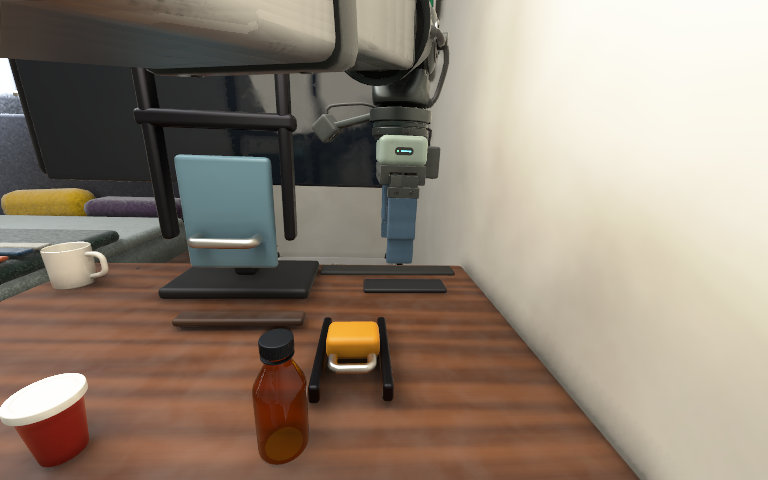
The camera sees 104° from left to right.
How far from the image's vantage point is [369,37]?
0.451ft

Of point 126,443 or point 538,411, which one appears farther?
point 538,411

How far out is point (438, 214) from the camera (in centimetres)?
114.5

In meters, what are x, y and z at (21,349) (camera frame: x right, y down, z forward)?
(-0.547, 0.165, 0.453)

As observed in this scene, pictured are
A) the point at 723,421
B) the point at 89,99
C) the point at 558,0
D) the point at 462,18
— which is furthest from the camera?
the point at 462,18

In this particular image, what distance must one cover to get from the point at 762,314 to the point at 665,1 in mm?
294

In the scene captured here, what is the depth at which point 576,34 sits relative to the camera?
1.351ft

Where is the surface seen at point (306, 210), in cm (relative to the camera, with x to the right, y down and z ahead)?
(-66.7, -25.4, 258.1)

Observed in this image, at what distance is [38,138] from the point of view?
0.560 metres

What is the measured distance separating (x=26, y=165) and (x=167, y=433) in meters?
2.738

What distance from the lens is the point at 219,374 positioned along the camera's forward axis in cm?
41.7

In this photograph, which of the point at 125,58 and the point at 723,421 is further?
the point at 723,421

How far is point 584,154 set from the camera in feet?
1.292

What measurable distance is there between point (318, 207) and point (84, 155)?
201.1 centimetres

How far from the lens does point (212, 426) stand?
0.340m

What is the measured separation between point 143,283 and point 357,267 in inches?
19.17

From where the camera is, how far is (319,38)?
0.080 meters

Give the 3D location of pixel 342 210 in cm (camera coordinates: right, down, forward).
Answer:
(-36.0, -25.6, 260.2)

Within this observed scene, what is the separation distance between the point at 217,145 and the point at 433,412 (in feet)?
1.942

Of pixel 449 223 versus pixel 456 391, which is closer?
pixel 456 391

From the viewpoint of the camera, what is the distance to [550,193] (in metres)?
0.464

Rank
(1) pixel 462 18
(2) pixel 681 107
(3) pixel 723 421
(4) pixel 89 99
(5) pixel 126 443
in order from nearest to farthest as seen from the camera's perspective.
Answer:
1. (3) pixel 723 421
2. (2) pixel 681 107
3. (5) pixel 126 443
4. (4) pixel 89 99
5. (1) pixel 462 18

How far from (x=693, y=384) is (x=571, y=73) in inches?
15.47
